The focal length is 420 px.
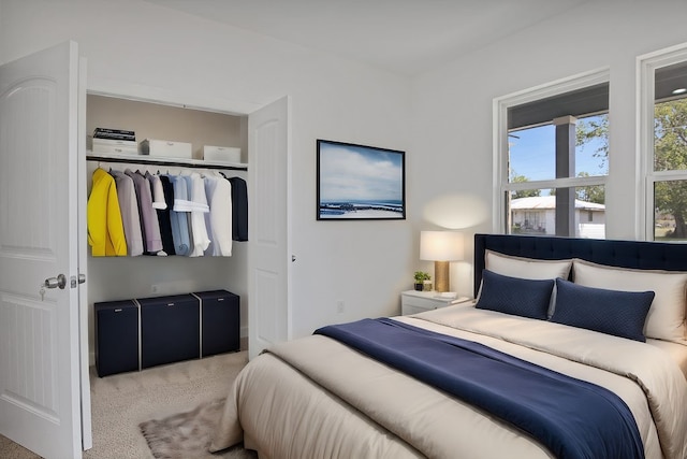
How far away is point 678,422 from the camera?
6.00ft

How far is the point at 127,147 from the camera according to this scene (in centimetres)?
349

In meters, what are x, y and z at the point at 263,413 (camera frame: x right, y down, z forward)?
(-0.37, 0.84, 1.93)

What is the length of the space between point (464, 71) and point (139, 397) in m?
3.74

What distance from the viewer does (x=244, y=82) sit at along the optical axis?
3377 millimetres

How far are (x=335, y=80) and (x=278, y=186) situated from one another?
1370mm

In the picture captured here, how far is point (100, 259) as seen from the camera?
146 inches

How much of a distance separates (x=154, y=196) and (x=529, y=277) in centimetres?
296

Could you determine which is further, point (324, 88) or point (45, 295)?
point (324, 88)

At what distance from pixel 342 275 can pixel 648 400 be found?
8.51 ft

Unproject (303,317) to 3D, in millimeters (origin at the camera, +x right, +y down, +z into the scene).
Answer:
(-358, 782, 3734)

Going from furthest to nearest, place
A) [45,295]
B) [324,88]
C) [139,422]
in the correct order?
[324,88] > [139,422] > [45,295]

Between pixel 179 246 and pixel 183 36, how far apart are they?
64.4 inches

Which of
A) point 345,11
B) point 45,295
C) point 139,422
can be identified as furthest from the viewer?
point 345,11

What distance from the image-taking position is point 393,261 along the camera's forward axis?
4.33 m

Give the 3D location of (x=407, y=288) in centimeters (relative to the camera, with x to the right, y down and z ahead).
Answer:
(68, 63, 446)

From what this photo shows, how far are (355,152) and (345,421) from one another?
2.85 m

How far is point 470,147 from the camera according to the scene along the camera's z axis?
3842mm

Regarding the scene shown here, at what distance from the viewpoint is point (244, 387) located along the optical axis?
83.8 inches

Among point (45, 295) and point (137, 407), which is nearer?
point (45, 295)

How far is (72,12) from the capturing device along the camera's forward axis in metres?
2.67

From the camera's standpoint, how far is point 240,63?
335cm

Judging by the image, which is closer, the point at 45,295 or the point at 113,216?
the point at 45,295
